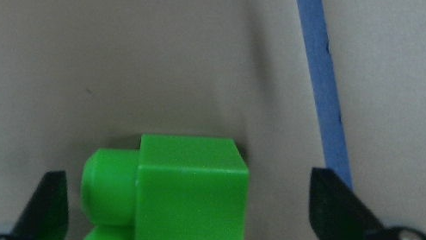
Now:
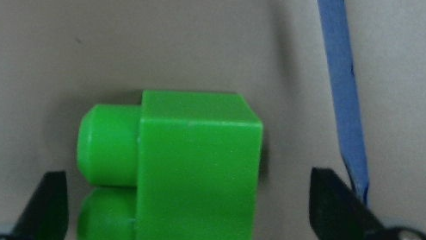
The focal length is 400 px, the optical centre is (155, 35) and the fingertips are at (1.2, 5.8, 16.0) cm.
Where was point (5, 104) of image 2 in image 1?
[18, 147]
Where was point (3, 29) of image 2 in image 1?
[18, 78]
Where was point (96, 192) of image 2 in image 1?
[98, 229]
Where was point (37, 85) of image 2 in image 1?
[46, 129]
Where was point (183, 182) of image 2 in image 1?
[177, 224]
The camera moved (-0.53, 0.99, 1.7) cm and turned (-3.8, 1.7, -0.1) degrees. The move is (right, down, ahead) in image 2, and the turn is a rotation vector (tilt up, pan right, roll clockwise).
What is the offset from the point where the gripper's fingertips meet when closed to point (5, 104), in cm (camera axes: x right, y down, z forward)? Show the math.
In image 1: (18, 147)
Lens distortion: small
With the camera's turn undone = (18, 147) rotated by (3.8, -1.7, 0.1) degrees = (7, 120)
Parallax in y = 120 - 104 = 16 px
Pixels from centre = 120 - 35 = 85 px
Depth = (focal length × move down - pixels from centre × move ahead) / parallax = (400 × 0.99 - 85 × 1.7) / 16 = (396 - 144.5) / 16 = 251.5 / 16 = 15.7 cm
Right of the camera = (x - centre x) × depth / focal length = (5 - 155) × 15.7 / 400 = -5.9 cm
Down from the camera = (y - centre y) × depth / focal length = (104 - 35) × 15.7 / 400 = 2.7 cm
From the fingertips = (right, down, depth) - fingertips = (-5.9, 2.7, 15.7) - (1.2, 5.8, 16.0) = (-7.1, -3.1, -0.3) cm
Would the fingertips close on that exact spot? no
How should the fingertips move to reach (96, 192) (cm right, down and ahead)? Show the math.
In image 1: (98, 229)
Lens distortion: small
With the camera's turn undone = (98, 229) rotated by (3.8, -1.7, 0.1) degrees = (87, 198)
Parallax in x = 87 - 96 = -9 px, too small to triangulate
Depth by eye ≈ 14.5 cm
Right of the camera = (x - centre x) × depth / focal length = (96 - 155) × 14.5 / 400 = -2.1 cm
Down from the camera = (y - centre y) × depth / focal length = (192 - 35) × 14.5 / 400 = 5.7 cm
From the fingertips = (right, down, depth) - fingertips = (-2.1, 5.7, 14.5) - (1.2, 5.8, 16.0) = (-3.3, -0.1, -1.5) cm
Would the fingertips close on that exact spot? maybe
